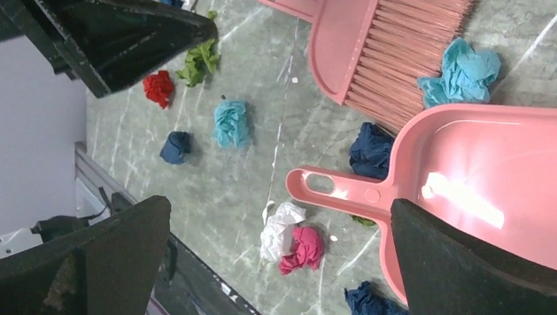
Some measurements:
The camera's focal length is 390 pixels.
(1) Am I right that the surface at <400, 203> is closer to the camera than the surface at <305, 208>, or not? Reply YES or NO.
Solution: YES
(2) Am I right that the surface at <103, 22> is closer to the camera than the surface at <237, 200>, or not? Reply YES or NO.
Solution: YES
(3) Am I right that the surface at <124, 202> is closer to the camera than the surface at <421, 142>, or not? Reply YES or NO.
Solution: NO
(4) Range to the surface at <529, 257>? Write numbers in words.
Solution: Twenty-two centimetres
